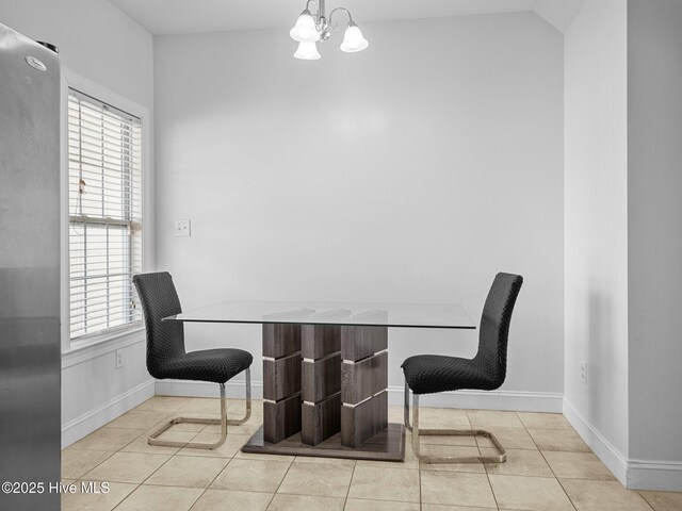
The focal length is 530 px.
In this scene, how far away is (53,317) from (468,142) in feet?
8.96

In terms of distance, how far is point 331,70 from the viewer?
3.65 m

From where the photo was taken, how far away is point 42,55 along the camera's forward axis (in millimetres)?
1602

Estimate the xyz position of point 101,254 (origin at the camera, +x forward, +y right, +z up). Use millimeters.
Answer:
(3287, -1486, 3)

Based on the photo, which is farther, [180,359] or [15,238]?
[180,359]

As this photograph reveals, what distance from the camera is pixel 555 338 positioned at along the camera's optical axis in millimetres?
3480

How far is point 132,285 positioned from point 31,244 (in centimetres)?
214

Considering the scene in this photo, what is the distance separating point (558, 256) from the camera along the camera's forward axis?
3.46 m

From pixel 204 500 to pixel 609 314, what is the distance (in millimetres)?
2093

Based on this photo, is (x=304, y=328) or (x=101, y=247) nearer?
(x=304, y=328)

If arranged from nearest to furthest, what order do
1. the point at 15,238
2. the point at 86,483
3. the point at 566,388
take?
the point at 15,238, the point at 86,483, the point at 566,388

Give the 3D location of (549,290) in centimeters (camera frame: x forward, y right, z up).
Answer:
(347, 137, -23)

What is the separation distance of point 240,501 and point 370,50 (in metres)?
2.89

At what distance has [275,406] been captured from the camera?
111 inches

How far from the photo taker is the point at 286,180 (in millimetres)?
3711

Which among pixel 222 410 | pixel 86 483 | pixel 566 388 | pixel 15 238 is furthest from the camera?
pixel 566 388

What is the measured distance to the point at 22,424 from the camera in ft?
5.05

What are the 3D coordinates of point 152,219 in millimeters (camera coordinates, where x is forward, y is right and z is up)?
(3834, -1363, 259)

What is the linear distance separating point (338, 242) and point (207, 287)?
1.01 m

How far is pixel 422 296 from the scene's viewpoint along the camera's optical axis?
3.59 m

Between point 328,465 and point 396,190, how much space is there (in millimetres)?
1837

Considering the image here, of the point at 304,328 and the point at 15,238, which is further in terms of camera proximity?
the point at 304,328

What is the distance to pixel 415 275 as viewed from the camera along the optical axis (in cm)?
359
